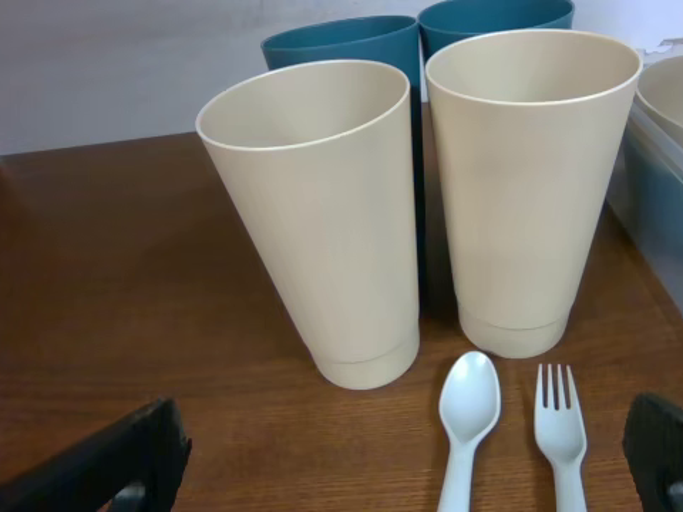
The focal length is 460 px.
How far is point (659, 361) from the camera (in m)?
0.271
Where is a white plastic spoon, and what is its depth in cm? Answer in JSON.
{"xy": [470, 397], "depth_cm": 25.7}
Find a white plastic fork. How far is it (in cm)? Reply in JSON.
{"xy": [558, 418], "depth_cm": 24.5}
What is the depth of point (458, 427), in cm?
24.5
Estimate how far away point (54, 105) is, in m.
0.586
